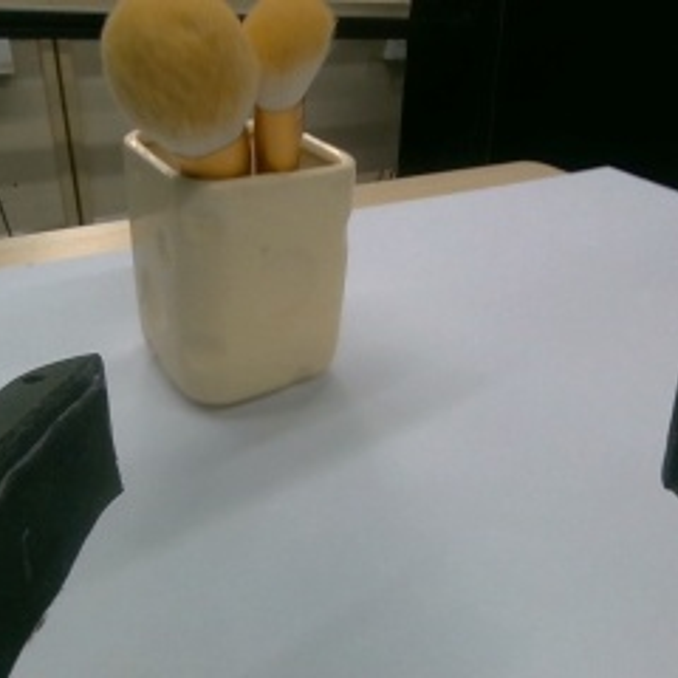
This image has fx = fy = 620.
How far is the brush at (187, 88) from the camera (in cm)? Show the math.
Physical span ≈ 4.3 cm
Opposite edges: (111, 88), (255, 88)
Span in pixels = 255 - 111 = 144 px
Distance from the camera = focal length × physical span / span in pixels = 620 × 4.3 / 144 = 18.5 cm
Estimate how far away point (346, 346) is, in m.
0.337
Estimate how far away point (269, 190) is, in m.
0.233
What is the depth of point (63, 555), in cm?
8.0
